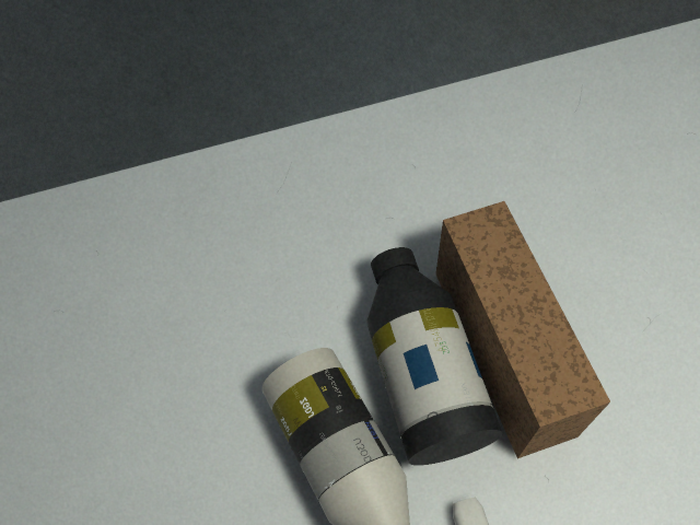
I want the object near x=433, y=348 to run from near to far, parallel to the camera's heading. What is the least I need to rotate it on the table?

10°.

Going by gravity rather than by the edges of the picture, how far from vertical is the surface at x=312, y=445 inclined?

54°.

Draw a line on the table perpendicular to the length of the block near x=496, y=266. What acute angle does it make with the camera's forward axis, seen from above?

72°.

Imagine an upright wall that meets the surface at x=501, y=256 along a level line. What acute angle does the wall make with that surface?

90°.

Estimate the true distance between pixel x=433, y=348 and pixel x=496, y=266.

0.06 m.

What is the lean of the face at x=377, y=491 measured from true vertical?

62°.

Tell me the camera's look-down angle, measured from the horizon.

61°.

